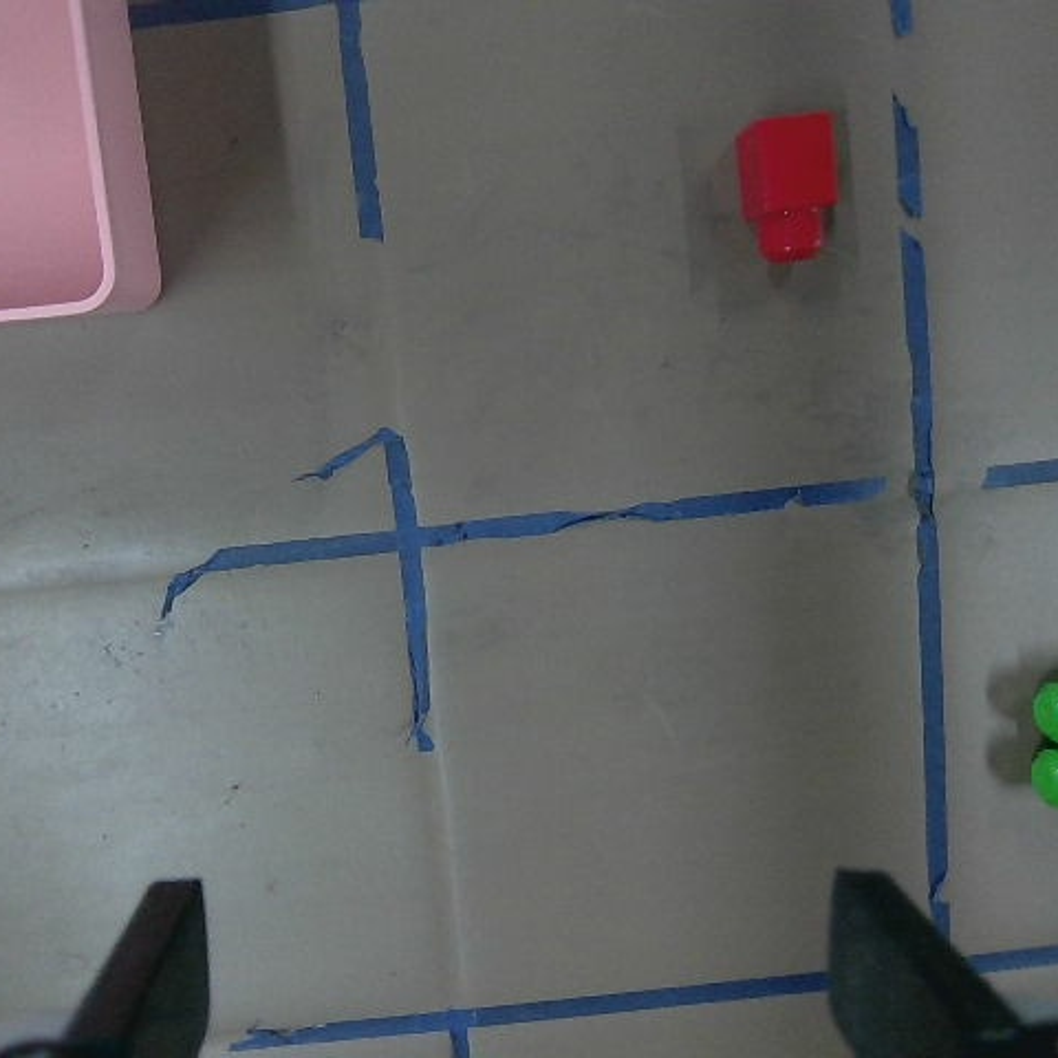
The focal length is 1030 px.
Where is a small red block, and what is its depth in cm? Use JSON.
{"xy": [787, 155], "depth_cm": 41.7}
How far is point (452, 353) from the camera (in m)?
0.460
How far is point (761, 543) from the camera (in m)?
0.472
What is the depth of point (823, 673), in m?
0.481
